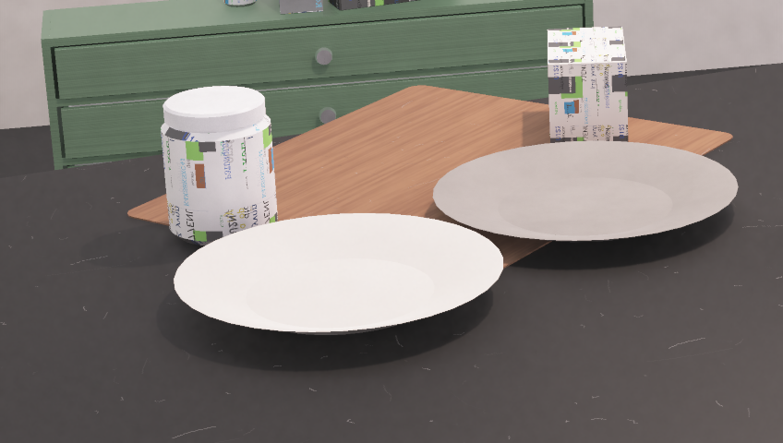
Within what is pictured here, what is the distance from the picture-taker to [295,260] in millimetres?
1758

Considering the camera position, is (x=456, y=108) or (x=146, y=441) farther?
(x=456, y=108)

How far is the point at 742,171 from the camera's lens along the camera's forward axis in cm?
191.7

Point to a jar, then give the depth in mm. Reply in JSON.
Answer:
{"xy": [218, 162], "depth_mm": 1784}

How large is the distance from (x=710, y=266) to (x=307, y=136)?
469mm

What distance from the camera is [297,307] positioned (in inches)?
65.90

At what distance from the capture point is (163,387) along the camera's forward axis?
156.7 centimetres

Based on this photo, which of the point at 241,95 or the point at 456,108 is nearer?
the point at 241,95

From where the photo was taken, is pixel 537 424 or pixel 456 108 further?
pixel 456 108

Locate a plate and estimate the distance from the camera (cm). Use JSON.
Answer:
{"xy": [338, 272], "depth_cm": 173.5}

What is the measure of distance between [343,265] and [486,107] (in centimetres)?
40.8

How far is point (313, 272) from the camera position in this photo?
5.700 ft

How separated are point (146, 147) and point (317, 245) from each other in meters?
2.02

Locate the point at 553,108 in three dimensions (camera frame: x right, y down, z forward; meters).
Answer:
(0.135, -0.094, 1.979)

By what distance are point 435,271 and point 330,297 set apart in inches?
3.29

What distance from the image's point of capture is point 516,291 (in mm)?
1696

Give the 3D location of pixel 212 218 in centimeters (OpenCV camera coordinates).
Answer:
(-13.5, -0.2, 179.9)

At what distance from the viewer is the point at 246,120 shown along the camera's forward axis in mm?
1787

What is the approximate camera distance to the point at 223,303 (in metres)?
1.67
